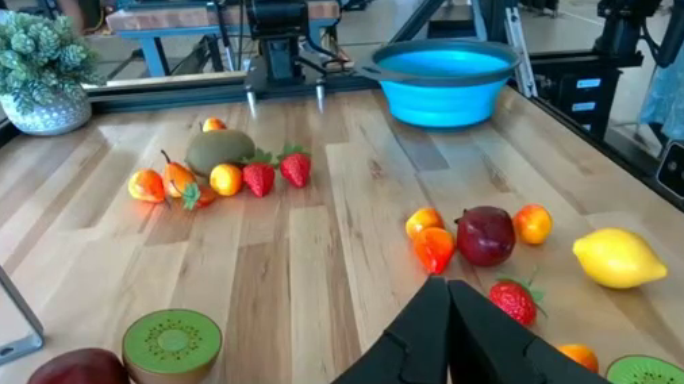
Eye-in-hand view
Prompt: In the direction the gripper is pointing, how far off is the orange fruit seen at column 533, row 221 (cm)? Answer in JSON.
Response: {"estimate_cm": 25.0}

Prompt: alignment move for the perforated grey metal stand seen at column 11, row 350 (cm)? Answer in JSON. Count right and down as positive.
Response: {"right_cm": -27.5, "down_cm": 12.0}

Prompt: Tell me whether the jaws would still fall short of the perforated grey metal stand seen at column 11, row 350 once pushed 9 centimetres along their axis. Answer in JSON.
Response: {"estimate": true}

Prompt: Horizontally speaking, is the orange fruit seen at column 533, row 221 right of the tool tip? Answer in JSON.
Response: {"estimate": true}

